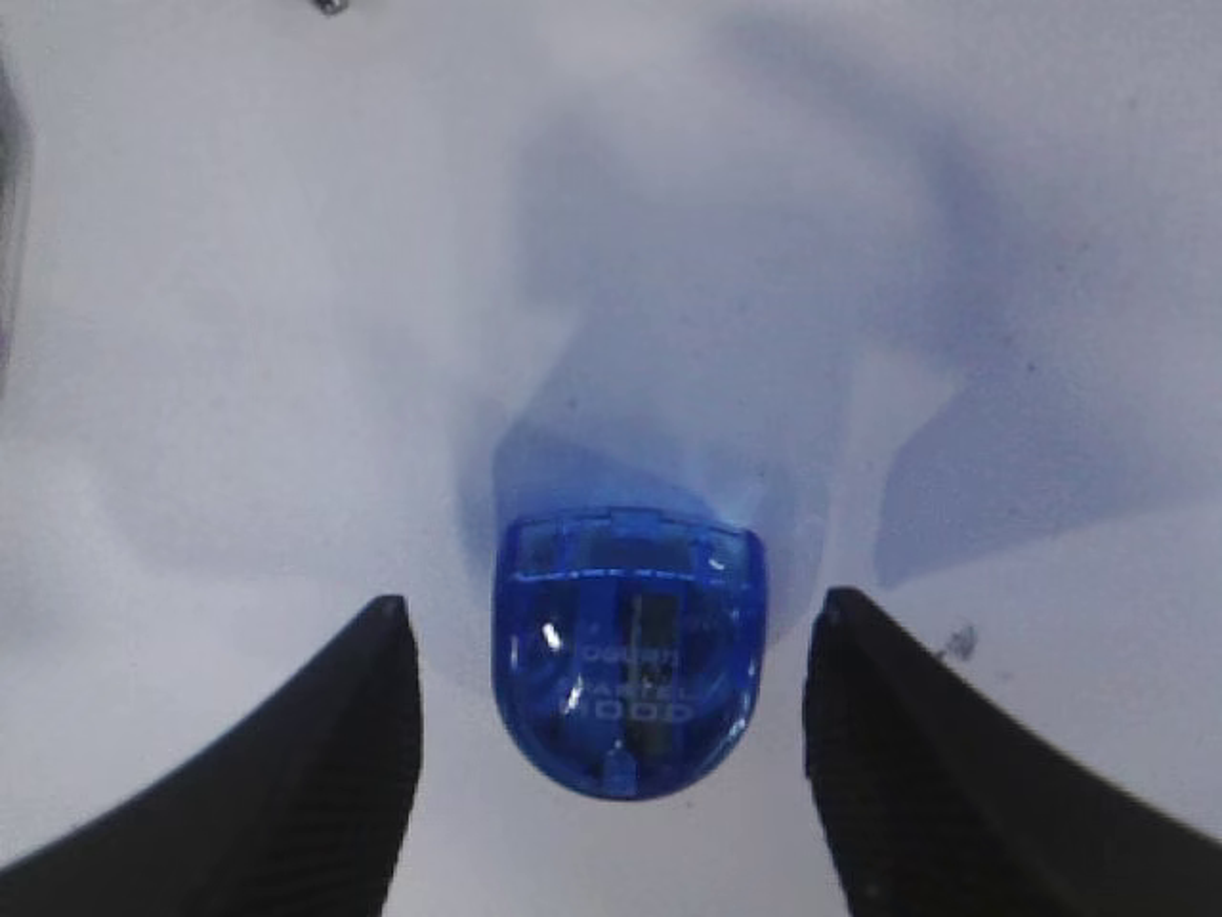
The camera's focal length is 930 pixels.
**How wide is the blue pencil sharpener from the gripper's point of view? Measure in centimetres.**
Somewhere near 3.6 cm.

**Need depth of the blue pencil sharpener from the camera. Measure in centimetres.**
The depth is 12.4 cm.

